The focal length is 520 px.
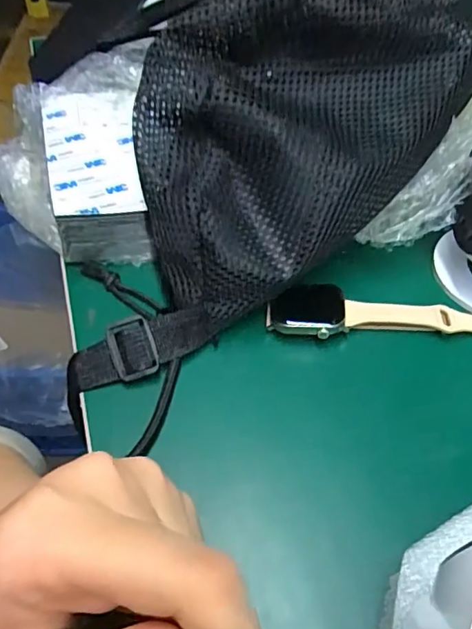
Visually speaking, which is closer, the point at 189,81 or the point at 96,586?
the point at 96,586

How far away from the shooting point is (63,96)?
36.3cm

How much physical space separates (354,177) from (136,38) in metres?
0.189

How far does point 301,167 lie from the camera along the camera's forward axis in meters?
0.256

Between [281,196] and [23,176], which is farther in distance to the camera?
[23,176]

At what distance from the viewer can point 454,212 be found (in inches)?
11.41

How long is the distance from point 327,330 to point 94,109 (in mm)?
216

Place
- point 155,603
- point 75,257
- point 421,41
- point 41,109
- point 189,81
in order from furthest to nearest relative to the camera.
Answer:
point 41,109 > point 75,257 > point 421,41 > point 189,81 > point 155,603

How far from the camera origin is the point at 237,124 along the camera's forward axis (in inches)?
9.97

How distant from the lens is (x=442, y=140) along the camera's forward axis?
306mm

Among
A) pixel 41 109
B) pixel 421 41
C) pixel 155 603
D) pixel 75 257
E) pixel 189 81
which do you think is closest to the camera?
pixel 155 603

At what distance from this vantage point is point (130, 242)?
317 millimetres

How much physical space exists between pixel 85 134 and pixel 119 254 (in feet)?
0.270

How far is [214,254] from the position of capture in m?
0.253

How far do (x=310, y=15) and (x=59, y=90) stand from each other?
0.593ft

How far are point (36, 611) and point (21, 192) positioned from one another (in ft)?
0.940

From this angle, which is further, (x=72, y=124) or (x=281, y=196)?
(x=72, y=124)

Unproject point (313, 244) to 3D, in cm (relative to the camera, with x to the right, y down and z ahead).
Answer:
(4.0, -3.5, 26.3)

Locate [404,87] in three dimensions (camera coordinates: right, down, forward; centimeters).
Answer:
(9.3, -12.3, 28.3)

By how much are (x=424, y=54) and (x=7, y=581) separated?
30.2cm

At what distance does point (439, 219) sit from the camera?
292mm

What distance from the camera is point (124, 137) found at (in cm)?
34.5

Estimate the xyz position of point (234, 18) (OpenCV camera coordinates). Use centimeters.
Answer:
(0.1, -14.5, 26.8)
